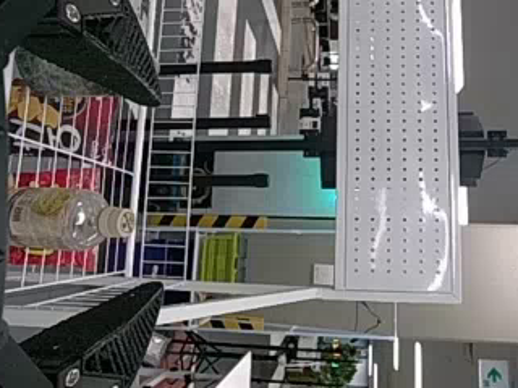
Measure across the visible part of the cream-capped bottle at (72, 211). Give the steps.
Physical size ≈ 6.1 cm
Edge pixels: (72, 188), (72, 249)
Size in the image = 249 - 188 = 61 px
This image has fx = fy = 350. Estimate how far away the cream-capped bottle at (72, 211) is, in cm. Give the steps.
Distance from the camera = focal length * physical size / size in the image = 350 * 6.1 / 61 = 35.0 cm
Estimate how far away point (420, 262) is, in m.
0.538
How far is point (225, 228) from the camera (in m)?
2.224
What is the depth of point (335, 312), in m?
2.072
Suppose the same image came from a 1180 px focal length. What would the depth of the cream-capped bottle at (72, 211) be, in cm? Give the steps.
Distance from the camera = focal length * physical size / size in the image = 1180 * 6.1 / 61 = 118.0 cm
